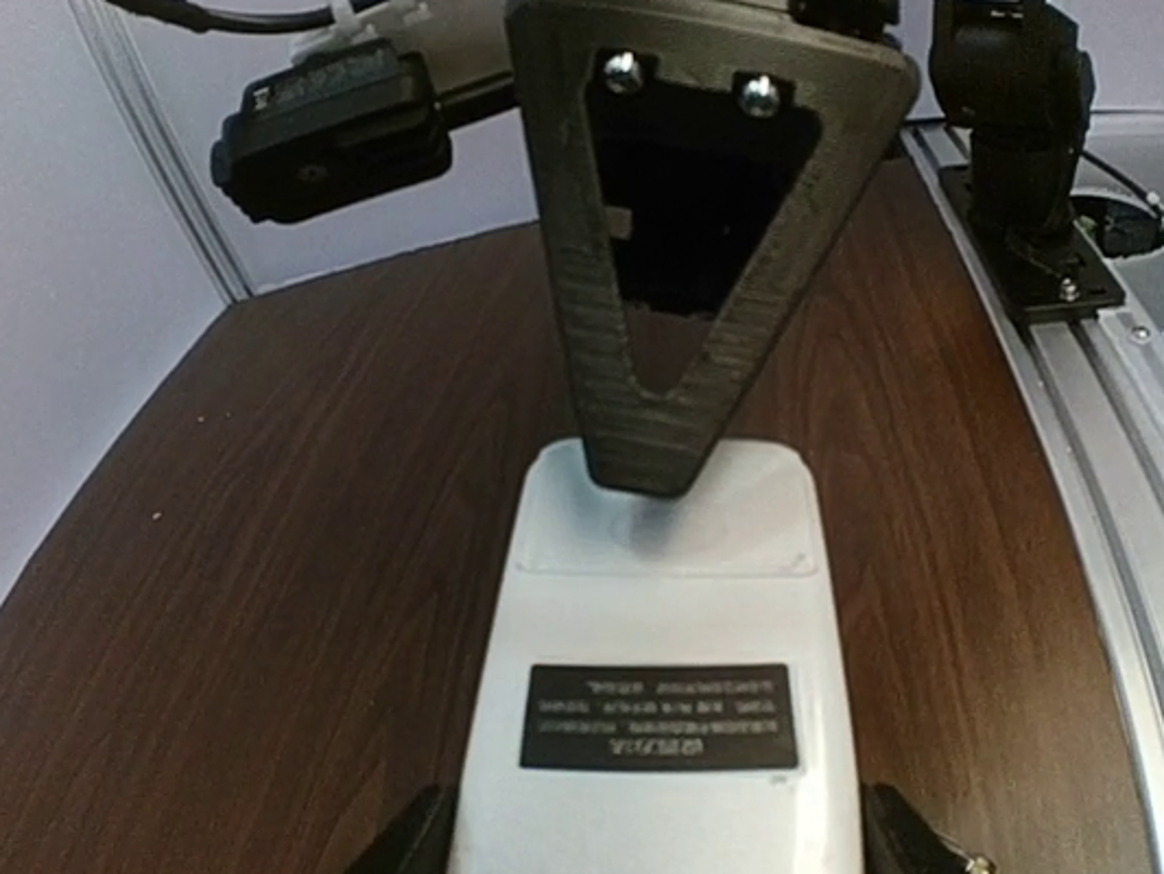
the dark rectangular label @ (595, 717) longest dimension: 3.6cm.
